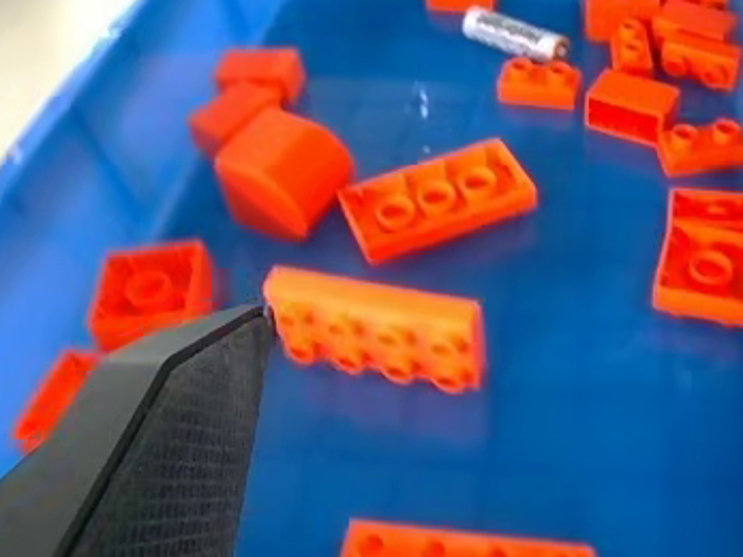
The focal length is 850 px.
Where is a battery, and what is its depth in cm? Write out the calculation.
Position in the image: (512, 37)
Edges: (464, 18), (566, 57)
Apparent size = sqrt((566 - 464)^2 + (57 - 18)^2) = 109 px
Actual size: about 4.5 cm
Depth = focal length * actual size / apparent size = 850 * 4.5 / 109 = 35.1 cm
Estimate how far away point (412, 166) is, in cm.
30.2
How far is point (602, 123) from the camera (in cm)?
30.7
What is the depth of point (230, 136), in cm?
29.6
